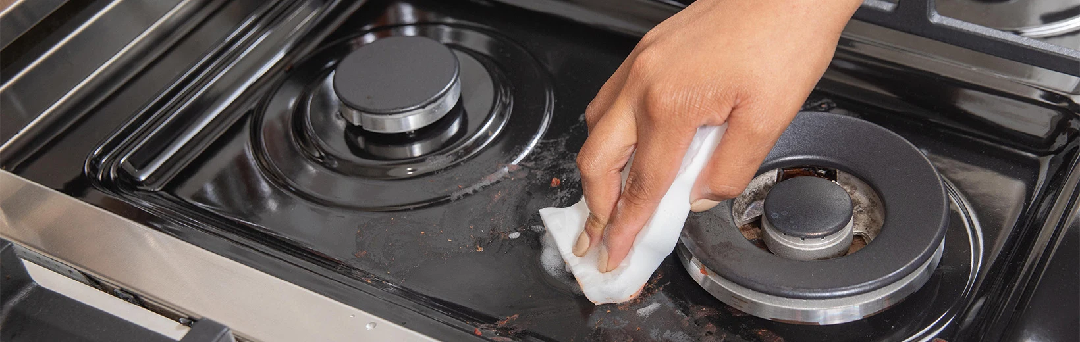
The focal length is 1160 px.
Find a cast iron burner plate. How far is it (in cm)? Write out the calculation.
Pixel: (845, 272)
Opposite edges: (706, 287), (940, 179)
Size in the image = √((940 − 706)² + (287 − 179)²) = 258 px
Actual size ≈ 12.1 cm
Distance from the camera = focal length × actual size / size in the image = 1160 × 12.1 / 258 = 54.4 cm
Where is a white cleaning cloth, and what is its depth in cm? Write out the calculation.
Pixel: (646, 239)
Opposite edges: (579, 279), (726, 129)
Size in the image = √((726 − 579)² + (279 − 129)²) = 210 px
Actual size ≈ 10.1 cm
Distance from the camera = focal length × actual size / size in the image = 1160 × 10.1 / 210 = 55.8 cm
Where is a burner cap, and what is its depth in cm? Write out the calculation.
Pixel: (398, 84)
Opposite edges: (334, 92), (458, 75)
Size in the image = √((458 − 334)² + (92 − 75)²) = 125 px
Actual size ≈ 7.2 cm
Distance from the camera = focal length × actual size / size in the image = 1160 × 7.2 / 125 = 66.8 cm
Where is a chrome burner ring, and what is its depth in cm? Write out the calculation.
Pixel: (807, 306)
Opposite edges: (690, 275), (921, 286)
Size in the image = √((921 − 690)² + (286 − 275)²) = 231 px
Actual size ≈ 10.8 cm
Distance from the camera = focal length × actual size / size in the image = 1160 × 10.8 / 231 = 54.2 cm
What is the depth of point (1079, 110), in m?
0.630
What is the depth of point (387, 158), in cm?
66.1
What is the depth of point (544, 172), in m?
0.639
